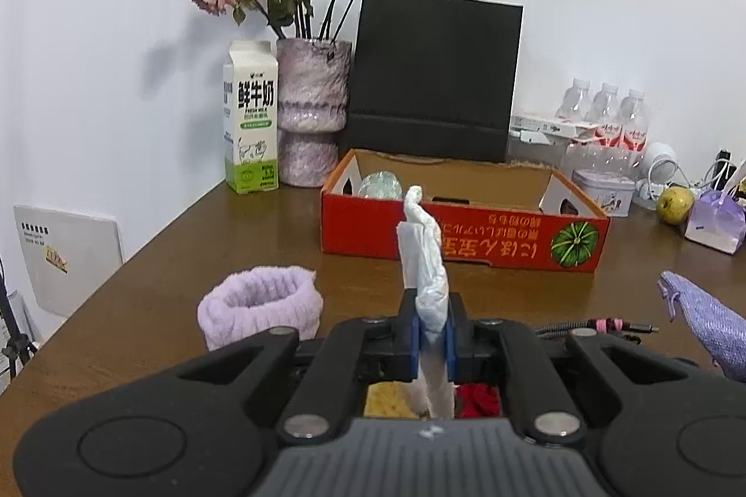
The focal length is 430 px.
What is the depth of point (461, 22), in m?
0.62
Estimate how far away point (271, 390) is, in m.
0.07
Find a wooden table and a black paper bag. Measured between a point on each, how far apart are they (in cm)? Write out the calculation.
Wooden table: at (148, 301), depth ≈ 32.5 cm
Black paper bag: at (435, 77), depth ≈ 64.4 cm
Gap in the image plane ≈ 38.7 cm
Depth gap = 64.4 − 32.5 = 31.9 cm
Total distance = √(gap in the image plane² + depth gap²) = √(38.7² + 31.9²) = 50.2 cm
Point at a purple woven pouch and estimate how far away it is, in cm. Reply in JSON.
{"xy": [734, 341], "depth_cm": 20.3}
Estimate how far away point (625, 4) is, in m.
0.72
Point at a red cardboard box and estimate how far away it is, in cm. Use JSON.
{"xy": [464, 238], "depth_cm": 46.4}
